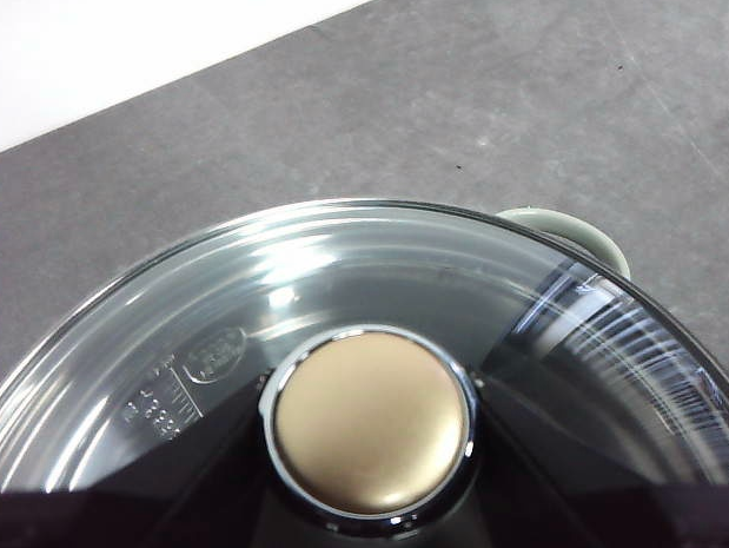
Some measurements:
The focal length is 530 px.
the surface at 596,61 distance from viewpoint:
21 in.
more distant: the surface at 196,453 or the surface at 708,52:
The surface at 708,52.
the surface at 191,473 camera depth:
3 in.
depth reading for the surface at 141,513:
3 in.
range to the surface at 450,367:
4 in.
